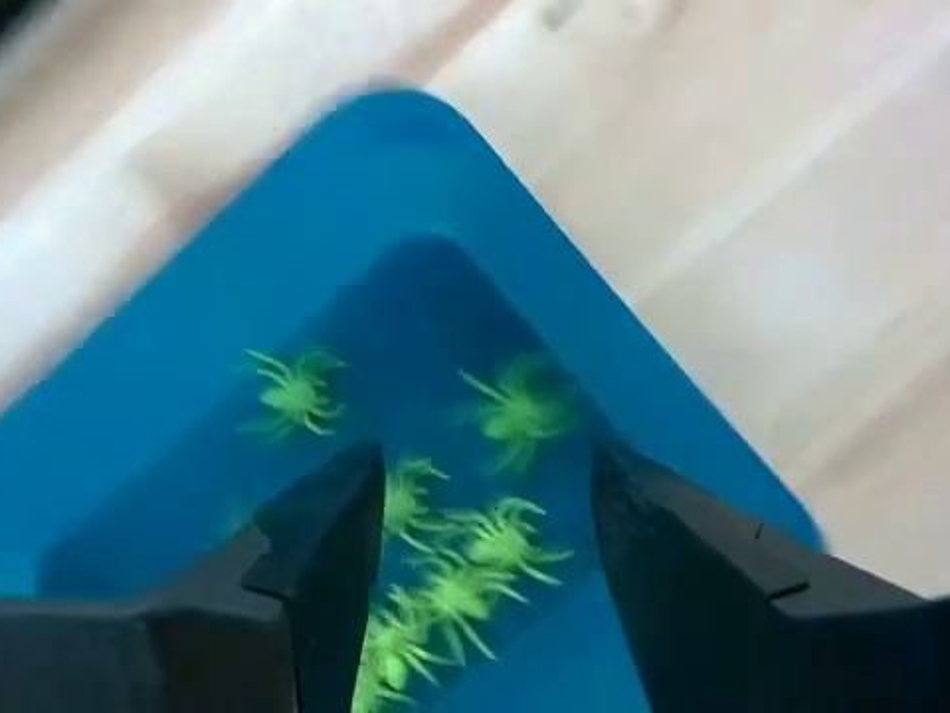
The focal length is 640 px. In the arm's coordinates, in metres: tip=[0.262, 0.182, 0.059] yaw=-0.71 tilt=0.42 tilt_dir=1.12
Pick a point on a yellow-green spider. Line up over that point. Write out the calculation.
Yellow-green spider: at (499, 531)
Where the gripper would land: (502, 445)
Offset right in the image ≈ -0.001 m
Offset up in the image ≈ -0.023 m
Image right, in the arm's axes = (cos(yaw), sin(yaw)) = (cos(-0.71), sin(-0.71)) = (0.758, -0.652)
Image up, in the arm's axes = (-sin(yaw), cos(yaw)) = (0.652, 0.758)
Move = offset right × image right + offset up × image up = -0.001 × (0.758, -0.652) + (-0.023) × (0.652, 0.758) = (-0.016, -0.017) m
Goal = tip + move = (0.262, 0.182) + (-0.016, -0.017) = (0.246, 0.165) m
Distance to move = √((-0.016)² + (-0.017)²) = 0.023 m
Lined up before the move (within 0.02 m)? 0.023 ≥ 0.02, so no
